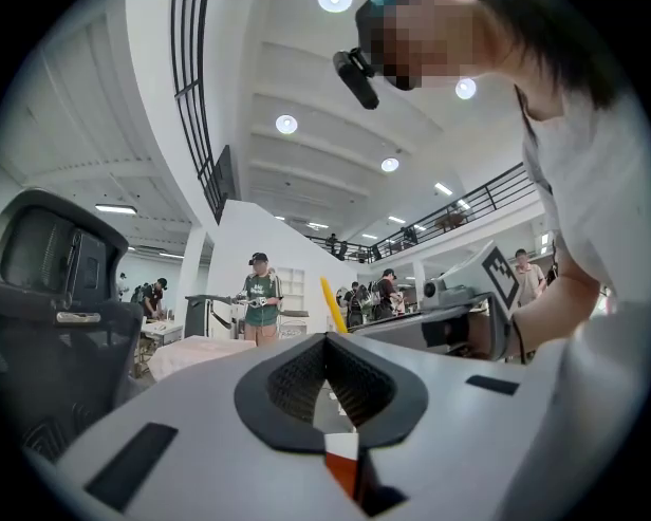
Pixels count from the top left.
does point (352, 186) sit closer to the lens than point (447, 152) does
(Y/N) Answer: N
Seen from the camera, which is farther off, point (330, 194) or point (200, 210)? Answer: point (330, 194)
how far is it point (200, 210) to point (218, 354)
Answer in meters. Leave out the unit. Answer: 2.56
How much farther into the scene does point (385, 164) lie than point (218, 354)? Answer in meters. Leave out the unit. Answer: 3.21
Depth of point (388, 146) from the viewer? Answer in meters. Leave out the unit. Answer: 3.91
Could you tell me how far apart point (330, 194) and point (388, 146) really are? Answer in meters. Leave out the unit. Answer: 2.63
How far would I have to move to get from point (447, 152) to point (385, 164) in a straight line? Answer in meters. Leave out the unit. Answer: 2.04
